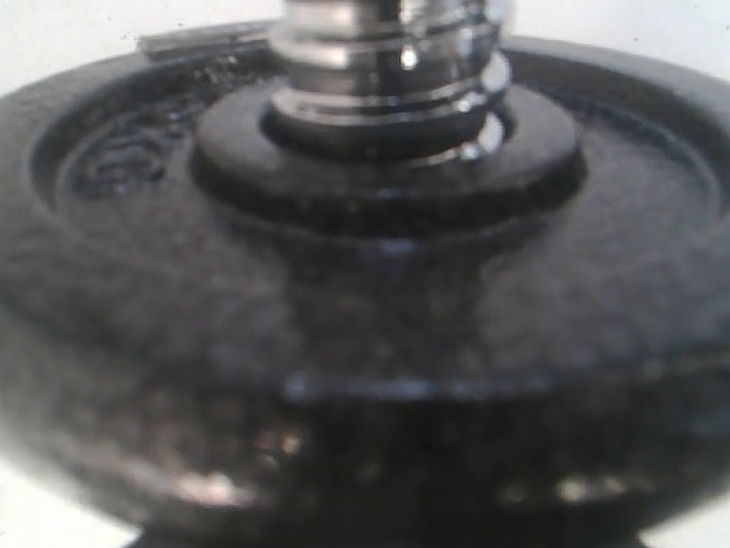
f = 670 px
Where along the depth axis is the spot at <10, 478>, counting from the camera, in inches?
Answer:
Approximately 8.8 in.
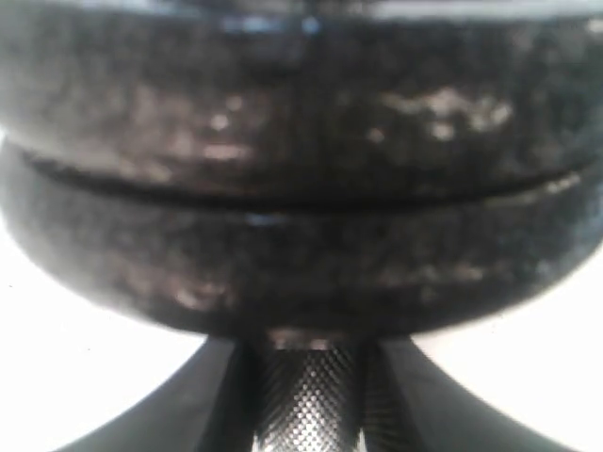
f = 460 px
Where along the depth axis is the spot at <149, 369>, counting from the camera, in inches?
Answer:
Approximately 8.4 in.
